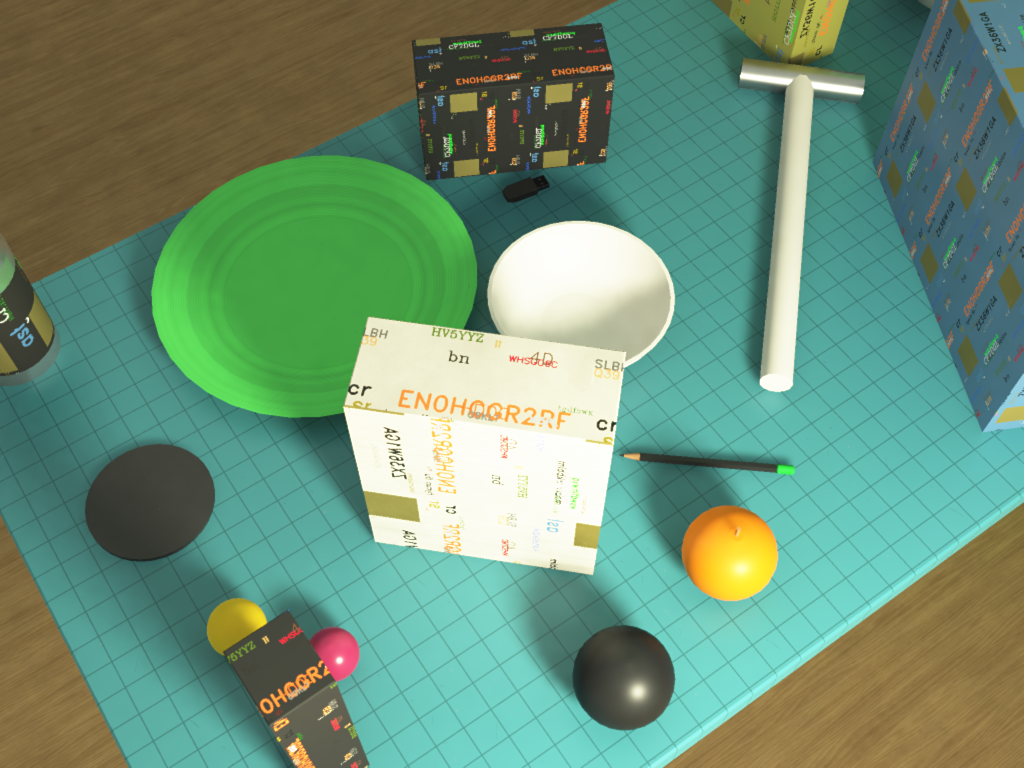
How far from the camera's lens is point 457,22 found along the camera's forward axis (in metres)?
2.509

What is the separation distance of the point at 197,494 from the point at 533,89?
1.361 ft

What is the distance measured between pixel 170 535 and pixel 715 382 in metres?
0.427

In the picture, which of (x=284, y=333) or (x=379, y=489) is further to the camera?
(x=284, y=333)

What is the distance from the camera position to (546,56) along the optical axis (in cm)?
97.0

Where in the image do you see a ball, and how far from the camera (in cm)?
(623, 677), 74.0 cm

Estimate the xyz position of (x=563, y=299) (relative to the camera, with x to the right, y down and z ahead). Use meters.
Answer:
(0.042, -0.069, 0.966)

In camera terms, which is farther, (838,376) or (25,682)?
(25,682)

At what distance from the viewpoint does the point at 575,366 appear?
0.706 meters

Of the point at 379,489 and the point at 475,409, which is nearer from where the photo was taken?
the point at 475,409

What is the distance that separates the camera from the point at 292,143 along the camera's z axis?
7.640ft

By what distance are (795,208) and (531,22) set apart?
5.424 feet

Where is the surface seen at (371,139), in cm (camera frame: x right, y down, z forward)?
(-12.6, -21.9, 106.2)

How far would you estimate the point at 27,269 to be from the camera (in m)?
2.167

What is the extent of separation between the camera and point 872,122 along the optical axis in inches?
42.28

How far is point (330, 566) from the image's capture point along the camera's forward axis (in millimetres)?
848

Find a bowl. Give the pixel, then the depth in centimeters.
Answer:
(582, 289), 97.0 centimeters

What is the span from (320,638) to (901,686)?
1243mm

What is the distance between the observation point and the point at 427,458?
731mm
